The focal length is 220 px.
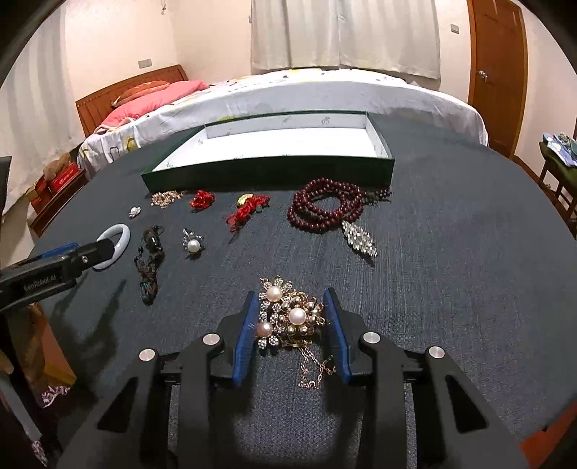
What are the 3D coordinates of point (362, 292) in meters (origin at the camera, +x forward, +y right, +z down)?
(0.139, 0.047, 0.033)

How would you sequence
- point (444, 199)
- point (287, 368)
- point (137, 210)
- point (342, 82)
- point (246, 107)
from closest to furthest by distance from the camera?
point (287, 368) < point (444, 199) < point (137, 210) < point (342, 82) < point (246, 107)

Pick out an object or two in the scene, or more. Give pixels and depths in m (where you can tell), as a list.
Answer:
- chain (292,316)
- crystal brooch (360,238): 0.163 m

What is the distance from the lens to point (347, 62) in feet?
4.444

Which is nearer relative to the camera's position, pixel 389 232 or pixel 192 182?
pixel 389 232

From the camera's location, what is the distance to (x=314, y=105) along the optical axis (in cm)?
54.9

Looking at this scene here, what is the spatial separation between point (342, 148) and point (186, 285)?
266mm

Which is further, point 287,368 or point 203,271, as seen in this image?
point 203,271

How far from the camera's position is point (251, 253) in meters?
0.175

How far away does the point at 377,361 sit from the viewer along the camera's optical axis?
64 millimetres

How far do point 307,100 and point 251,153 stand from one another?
37.4 centimetres

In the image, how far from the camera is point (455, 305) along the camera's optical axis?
0.389ft

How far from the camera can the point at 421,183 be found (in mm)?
220

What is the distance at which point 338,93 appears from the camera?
0.514 m

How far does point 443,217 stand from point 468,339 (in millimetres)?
123

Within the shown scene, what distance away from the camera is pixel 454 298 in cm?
12.3

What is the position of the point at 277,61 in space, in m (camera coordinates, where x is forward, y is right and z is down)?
(1.471, -0.127, -1.598)

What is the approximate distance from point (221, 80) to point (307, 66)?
89.9 cm
